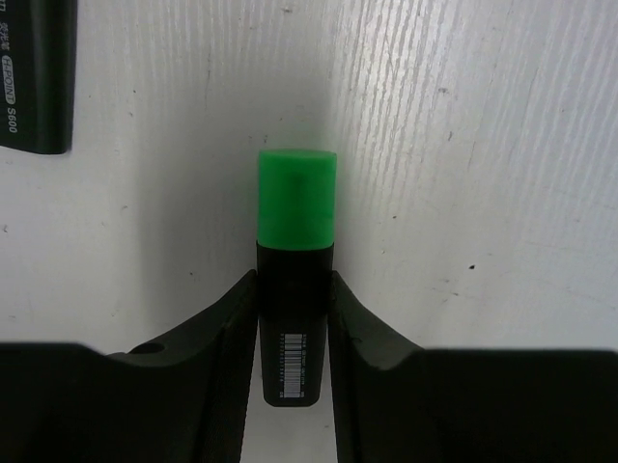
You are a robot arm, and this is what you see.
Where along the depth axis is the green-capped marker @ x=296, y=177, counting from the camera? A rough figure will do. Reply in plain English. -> The distance between the lens and the green-capped marker @ x=296, y=177 is 12 centimetres.
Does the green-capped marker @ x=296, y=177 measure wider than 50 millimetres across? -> no
